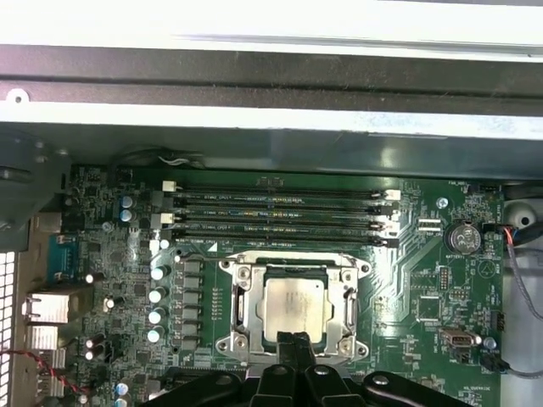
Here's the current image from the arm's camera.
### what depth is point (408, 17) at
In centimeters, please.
25.3 cm.

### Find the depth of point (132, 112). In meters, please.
0.081 m.

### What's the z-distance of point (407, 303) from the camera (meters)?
0.228 m.

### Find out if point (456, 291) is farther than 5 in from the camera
Yes.

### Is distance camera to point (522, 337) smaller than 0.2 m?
No.

